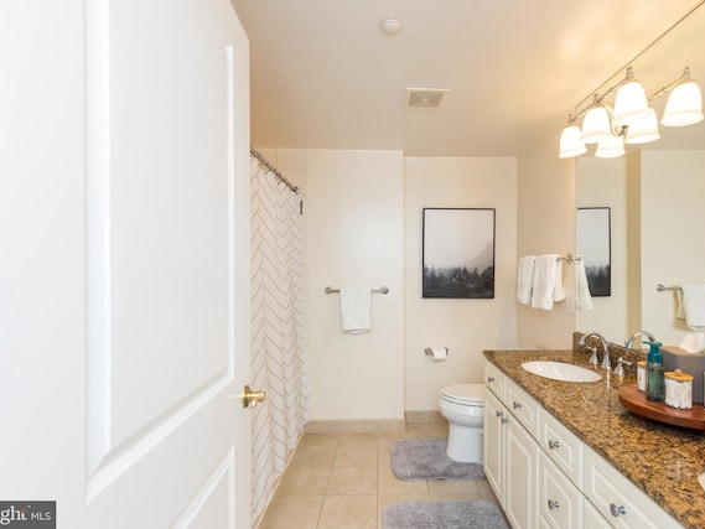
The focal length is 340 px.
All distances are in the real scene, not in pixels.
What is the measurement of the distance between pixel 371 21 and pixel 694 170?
1407 mm

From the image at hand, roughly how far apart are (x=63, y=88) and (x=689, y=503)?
133cm

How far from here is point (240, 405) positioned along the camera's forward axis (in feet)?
3.23

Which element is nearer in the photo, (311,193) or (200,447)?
(200,447)

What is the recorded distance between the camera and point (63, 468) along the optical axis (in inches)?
17.0

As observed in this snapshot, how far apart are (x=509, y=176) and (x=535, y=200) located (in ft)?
1.47

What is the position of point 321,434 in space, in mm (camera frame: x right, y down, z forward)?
(-245, 1387, 2815)

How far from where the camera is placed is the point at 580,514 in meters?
1.05

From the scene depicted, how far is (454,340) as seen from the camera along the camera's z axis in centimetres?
295

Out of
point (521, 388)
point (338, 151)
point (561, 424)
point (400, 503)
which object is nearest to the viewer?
point (561, 424)

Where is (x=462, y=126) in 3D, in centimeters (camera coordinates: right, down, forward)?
(76, -94, 231)

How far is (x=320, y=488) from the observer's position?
2.12 m

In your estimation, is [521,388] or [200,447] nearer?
[200,447]

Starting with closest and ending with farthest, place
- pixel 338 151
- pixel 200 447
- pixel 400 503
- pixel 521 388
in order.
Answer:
pixel 200 447, pixel 521 388, pixel 400 503, pixel 338 151

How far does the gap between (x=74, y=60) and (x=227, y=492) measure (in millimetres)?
961

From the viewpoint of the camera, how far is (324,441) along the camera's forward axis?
8.85 ft

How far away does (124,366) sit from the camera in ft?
1.74

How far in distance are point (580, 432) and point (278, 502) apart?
1719mm

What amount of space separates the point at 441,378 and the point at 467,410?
0.77m

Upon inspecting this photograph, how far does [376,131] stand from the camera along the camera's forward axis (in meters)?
2.42

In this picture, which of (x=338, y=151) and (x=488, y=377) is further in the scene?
(x=338, y=151)

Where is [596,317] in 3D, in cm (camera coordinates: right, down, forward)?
(137, 30, 186)

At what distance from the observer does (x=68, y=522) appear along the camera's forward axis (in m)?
0.44
